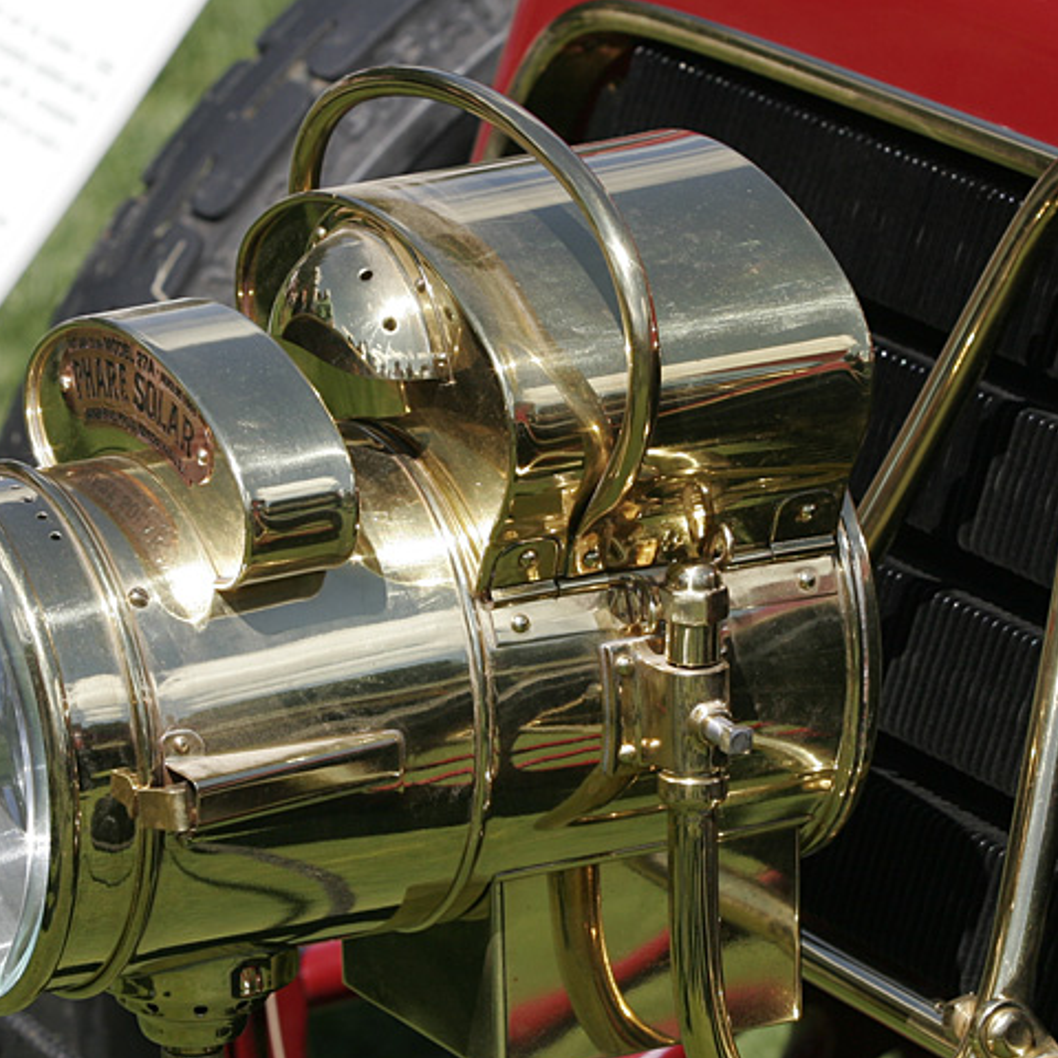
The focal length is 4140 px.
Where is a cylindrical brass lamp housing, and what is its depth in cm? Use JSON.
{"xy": [384, 616], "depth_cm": 131.5}
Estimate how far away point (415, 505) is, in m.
1.346
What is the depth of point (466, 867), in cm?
134.9
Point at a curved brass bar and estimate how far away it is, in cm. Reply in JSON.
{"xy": [1048, 693], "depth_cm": 141.2}
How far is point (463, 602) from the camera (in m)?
1.327
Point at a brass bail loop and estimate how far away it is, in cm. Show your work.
Location: (594, 217)
Edge pixels: (395, 67), (653, 419)
Size in pixels = √((653 - 395)² + (419 - 67)²) = 436 px
Real size ≈ 13.9 cm
Distance from the camera = focal length × real size / size in pixels = 4140 × 13.9 / 436 = 132.0 cm
